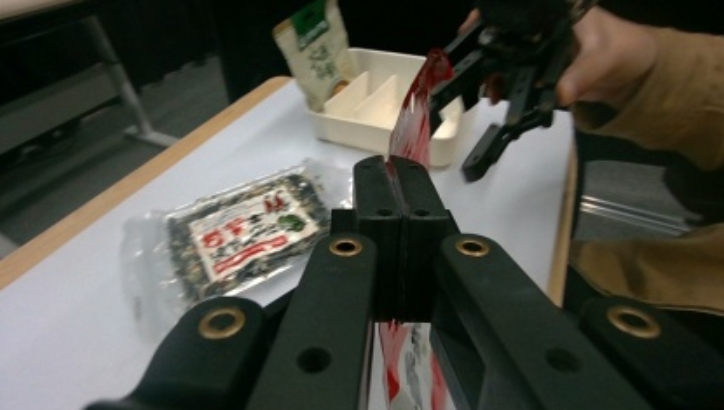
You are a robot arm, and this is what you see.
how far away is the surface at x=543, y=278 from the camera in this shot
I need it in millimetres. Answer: about 369 millimetres
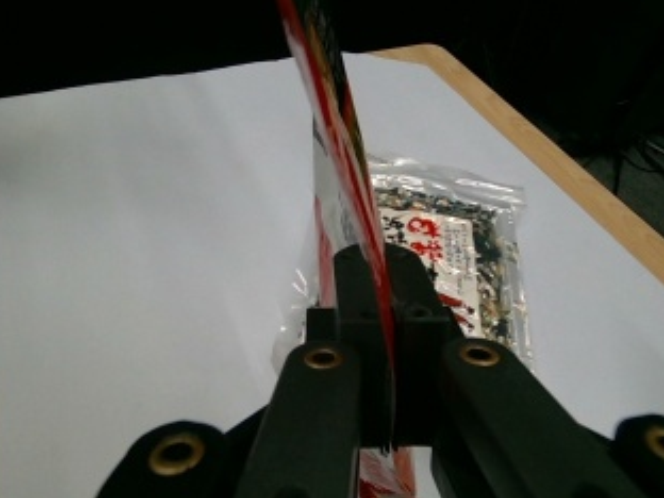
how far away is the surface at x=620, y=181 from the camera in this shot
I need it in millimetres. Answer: about 1552 millimetres
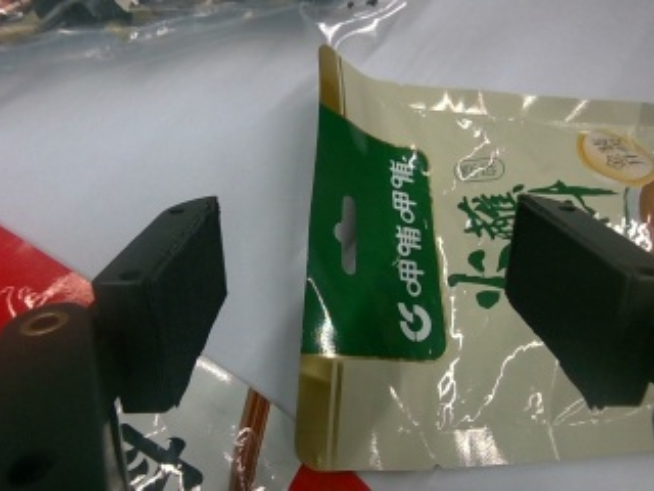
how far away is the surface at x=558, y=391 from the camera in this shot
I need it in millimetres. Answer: about 139 millimetres
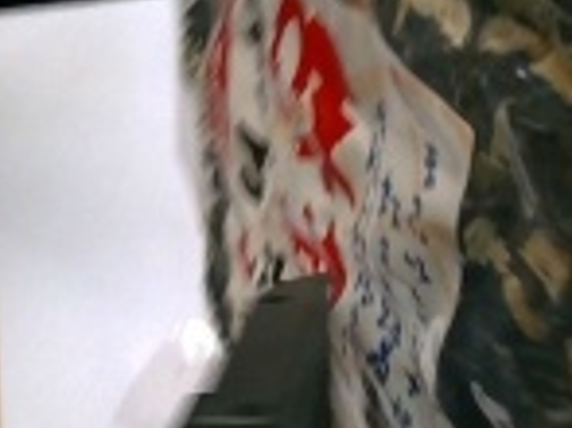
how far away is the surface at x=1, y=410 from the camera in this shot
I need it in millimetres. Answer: about 320 millimetres
